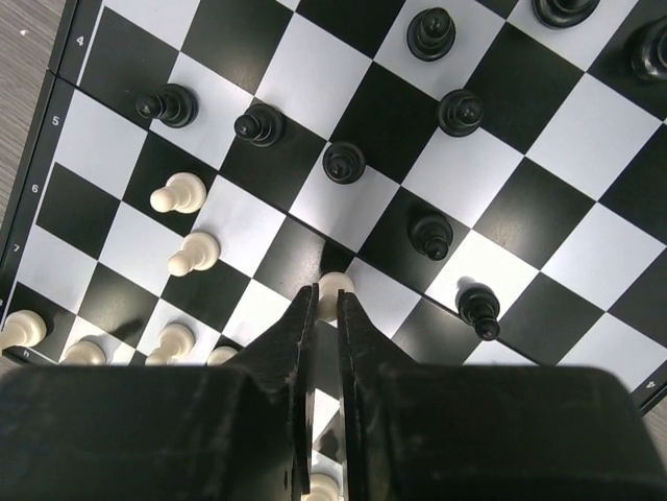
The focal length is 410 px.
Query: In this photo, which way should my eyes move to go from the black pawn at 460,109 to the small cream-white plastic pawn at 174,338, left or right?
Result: left
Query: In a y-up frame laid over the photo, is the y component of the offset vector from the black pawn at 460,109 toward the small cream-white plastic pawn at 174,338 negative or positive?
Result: negative
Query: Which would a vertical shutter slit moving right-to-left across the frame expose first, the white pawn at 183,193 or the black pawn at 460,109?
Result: the black pawn
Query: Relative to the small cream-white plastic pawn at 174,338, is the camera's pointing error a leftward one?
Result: no
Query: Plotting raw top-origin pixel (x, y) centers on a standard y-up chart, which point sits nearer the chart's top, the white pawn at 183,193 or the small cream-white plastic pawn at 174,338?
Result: the small cream-white plastic pawn
